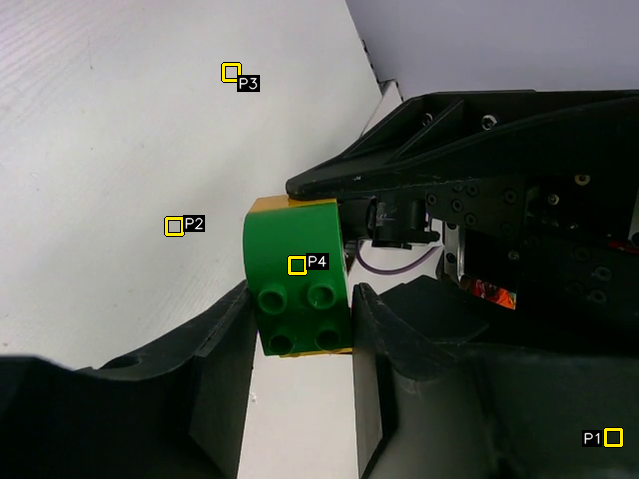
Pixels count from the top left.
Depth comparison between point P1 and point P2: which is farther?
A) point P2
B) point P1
A
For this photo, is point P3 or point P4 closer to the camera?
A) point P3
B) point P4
B
